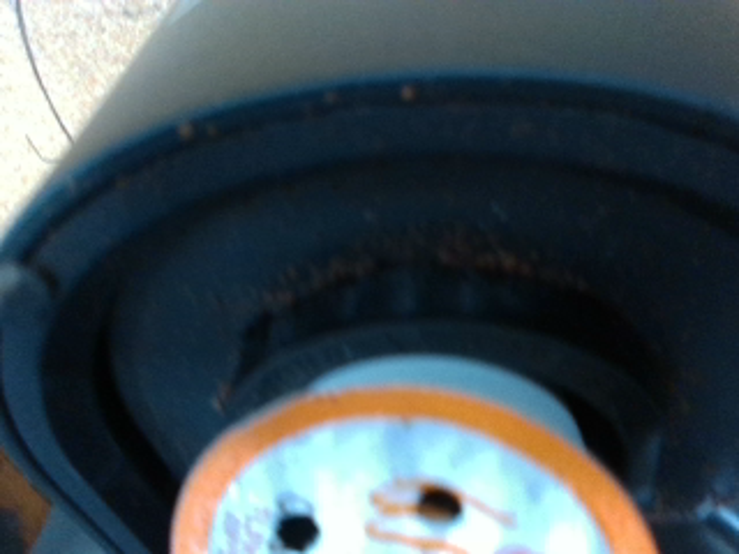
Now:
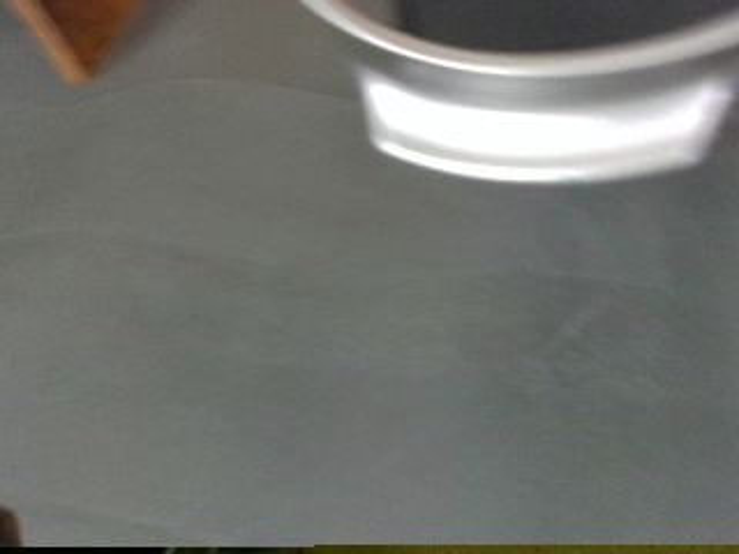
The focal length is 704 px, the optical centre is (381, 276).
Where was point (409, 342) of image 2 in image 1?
out of view
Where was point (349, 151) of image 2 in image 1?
out of view
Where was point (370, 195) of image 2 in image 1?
out of view
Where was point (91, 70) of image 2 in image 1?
out of view
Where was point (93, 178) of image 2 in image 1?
out of view
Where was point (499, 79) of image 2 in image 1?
out of view
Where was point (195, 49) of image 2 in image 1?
out of view
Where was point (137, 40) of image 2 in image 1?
out of view
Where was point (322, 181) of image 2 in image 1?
out of view
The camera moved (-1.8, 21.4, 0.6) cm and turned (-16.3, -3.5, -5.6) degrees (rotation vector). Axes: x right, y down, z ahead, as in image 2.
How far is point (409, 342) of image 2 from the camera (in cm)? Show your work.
Same point in image 1: out of view, so can't triangulate
Depth by eye ≈ 33.3 cm
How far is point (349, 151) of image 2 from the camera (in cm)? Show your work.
Same point in image 1: out of view, so can't triangulate
Depth by eye ≈ 41.7 cm
